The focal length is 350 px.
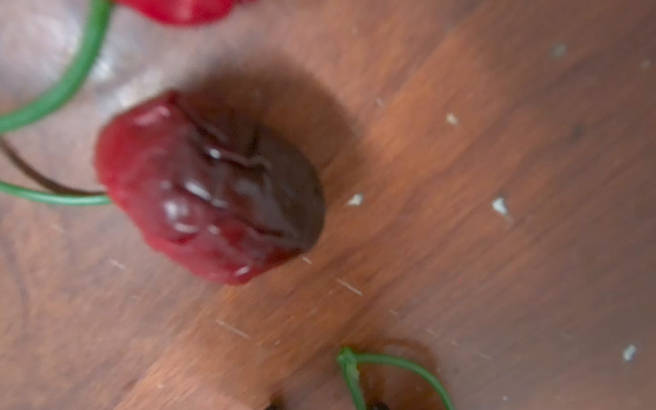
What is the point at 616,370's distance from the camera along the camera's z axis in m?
0.088

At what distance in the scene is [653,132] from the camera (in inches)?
2.46

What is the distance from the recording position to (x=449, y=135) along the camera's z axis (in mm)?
62

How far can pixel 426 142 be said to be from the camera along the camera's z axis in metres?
0.063

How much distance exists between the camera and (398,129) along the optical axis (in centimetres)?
6.2

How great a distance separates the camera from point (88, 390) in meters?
0.089

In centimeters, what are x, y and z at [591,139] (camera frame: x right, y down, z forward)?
(4.7, -1.1, 6.3)

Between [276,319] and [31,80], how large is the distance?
0.200 ft

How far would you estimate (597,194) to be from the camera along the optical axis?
0.067 metres

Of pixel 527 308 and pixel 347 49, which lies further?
pixel 527 308

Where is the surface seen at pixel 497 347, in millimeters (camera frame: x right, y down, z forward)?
(42, 33, 84)

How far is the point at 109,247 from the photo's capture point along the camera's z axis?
7.1cm

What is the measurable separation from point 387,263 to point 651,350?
0.240ft

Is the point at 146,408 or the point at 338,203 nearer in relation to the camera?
the point at 338,203

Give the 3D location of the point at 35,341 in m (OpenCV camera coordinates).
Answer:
(-0.070, 0.031, 0.082)

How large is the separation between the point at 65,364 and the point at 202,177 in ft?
0.252

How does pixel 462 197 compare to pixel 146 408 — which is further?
pixel 146 408

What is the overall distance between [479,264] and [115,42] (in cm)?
7.6

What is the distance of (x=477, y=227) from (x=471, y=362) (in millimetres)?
38

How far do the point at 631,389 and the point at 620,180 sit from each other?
2.46 inches

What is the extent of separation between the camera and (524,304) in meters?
0.079
